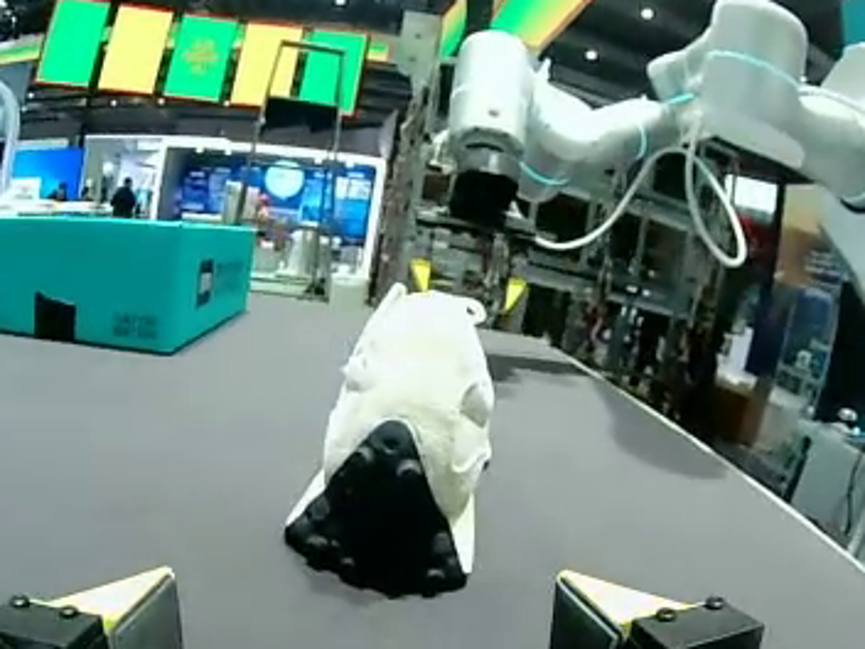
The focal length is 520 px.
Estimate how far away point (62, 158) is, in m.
4.945
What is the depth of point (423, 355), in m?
0.221
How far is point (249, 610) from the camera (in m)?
0.193
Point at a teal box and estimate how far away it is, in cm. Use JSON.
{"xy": [104, 283], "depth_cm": 49.1}
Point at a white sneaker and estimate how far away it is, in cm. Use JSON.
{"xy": [384, 517], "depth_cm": 21.8}
